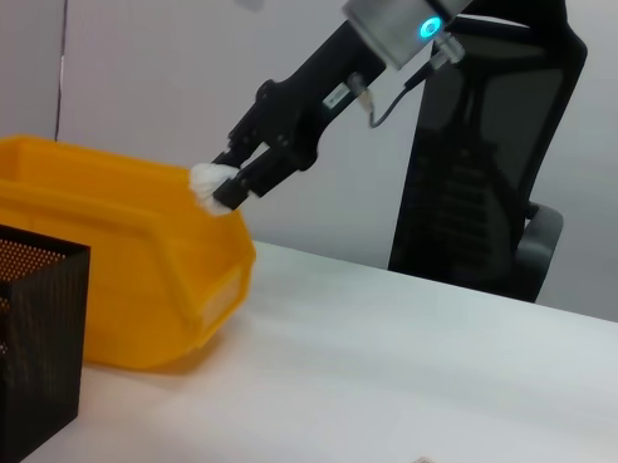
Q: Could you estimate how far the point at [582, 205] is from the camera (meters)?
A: roughly 2.57 m
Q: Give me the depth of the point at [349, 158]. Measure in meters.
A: roughly 0.86 m
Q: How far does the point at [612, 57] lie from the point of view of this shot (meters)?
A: roughly 2.41 m
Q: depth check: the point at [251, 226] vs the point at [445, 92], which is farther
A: the point at [445, 92]
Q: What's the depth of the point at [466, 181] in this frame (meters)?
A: roughly 1.71 m
